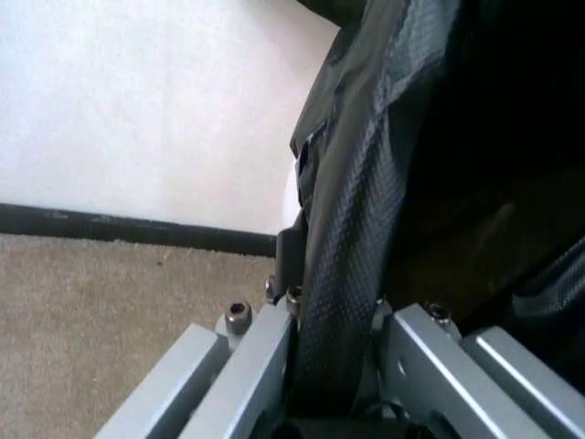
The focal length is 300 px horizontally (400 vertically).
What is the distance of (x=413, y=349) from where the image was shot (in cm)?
7.7

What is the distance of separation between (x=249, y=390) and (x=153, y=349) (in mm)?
490

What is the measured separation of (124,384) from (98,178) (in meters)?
0.243

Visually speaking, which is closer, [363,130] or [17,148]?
[363,130]

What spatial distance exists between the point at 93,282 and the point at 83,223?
0.078 metres

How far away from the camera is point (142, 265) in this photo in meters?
0.538

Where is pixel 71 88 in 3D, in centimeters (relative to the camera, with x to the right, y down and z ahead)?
(-27.3, -12.4, 36.2)

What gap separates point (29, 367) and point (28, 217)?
0.591 ft

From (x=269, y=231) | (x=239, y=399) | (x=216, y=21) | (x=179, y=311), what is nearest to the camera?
(x=239, y=399)

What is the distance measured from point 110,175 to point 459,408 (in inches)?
20.23

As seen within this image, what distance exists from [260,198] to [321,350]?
0.468 metres

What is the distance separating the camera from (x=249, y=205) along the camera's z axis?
1.794ft

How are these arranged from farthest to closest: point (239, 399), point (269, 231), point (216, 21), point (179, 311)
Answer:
point (269, 231) > point (179, 311) > point (216, 21) > point (239, 399)

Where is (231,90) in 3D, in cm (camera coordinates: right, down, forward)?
(-7.9, -13.2, 39.3)

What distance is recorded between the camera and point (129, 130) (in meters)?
0.411

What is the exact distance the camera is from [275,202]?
551 millimetres

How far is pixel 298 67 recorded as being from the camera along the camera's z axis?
15.10 inches

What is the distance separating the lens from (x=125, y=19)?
32.0cm

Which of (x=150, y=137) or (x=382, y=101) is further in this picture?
(x=150, y=137)

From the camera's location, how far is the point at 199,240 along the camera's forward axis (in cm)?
58.0

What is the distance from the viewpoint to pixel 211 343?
0.250 ft

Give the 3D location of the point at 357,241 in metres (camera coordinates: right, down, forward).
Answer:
(0.017, 0.004, 0.072)

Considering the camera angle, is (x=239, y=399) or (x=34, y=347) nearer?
(x=239, y=399)
